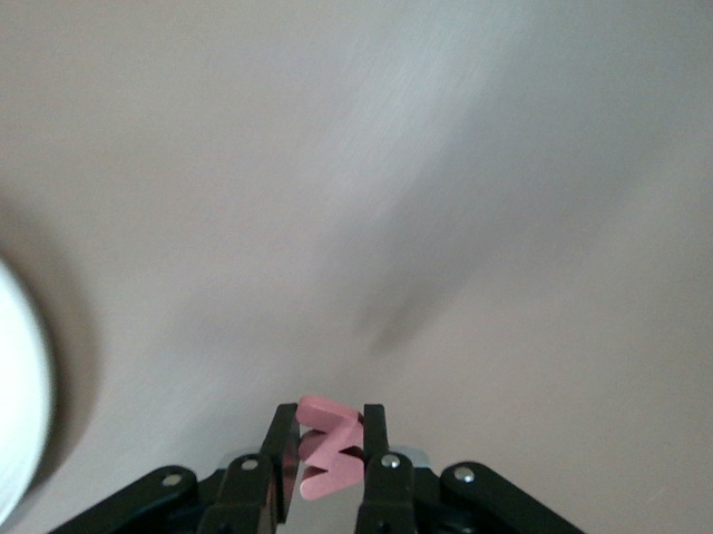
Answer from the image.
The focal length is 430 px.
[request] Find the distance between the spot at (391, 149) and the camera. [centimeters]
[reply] 22.6 centimeters
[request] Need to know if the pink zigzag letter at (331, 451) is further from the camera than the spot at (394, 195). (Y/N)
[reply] N
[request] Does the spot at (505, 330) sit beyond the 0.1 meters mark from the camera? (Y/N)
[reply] Y
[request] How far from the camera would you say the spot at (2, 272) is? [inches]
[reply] 8.3 inches
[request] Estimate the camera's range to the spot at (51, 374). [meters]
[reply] 0.227 meters
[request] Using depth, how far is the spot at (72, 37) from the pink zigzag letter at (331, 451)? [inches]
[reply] 9.3 inches
